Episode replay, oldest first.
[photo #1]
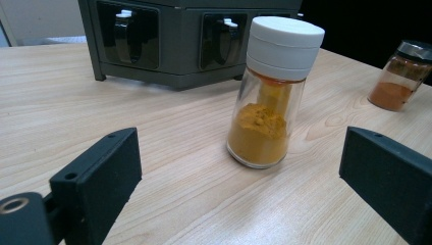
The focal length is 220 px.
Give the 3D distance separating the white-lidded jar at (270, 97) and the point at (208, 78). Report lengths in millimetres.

approx. 192 mm

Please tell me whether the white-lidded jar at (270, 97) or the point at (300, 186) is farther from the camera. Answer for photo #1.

the point at (300, 186)

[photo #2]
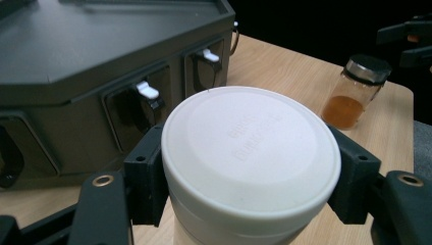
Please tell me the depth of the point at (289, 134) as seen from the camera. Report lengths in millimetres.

approx. 78 mm

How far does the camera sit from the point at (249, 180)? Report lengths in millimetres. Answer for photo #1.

approx. 215 mm

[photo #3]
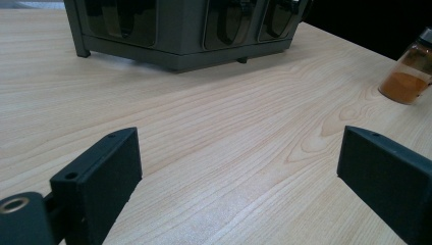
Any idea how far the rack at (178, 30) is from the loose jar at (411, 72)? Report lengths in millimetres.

approx. 342 mm

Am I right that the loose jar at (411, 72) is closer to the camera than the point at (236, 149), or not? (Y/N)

N

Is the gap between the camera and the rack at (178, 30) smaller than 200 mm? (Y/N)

N

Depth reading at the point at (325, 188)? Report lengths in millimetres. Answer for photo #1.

approx. 217 mm

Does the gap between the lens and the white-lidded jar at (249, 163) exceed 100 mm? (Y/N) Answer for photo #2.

N

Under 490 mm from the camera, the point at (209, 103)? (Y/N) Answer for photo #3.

Y

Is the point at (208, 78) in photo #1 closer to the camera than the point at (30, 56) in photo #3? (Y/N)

N

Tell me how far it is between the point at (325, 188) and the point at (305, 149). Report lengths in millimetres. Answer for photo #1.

approx. 57 mm

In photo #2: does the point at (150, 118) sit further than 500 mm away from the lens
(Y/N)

N

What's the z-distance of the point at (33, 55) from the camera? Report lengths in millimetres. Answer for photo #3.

approx. 275 mm

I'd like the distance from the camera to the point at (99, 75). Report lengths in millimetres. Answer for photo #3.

approx. 268 mm

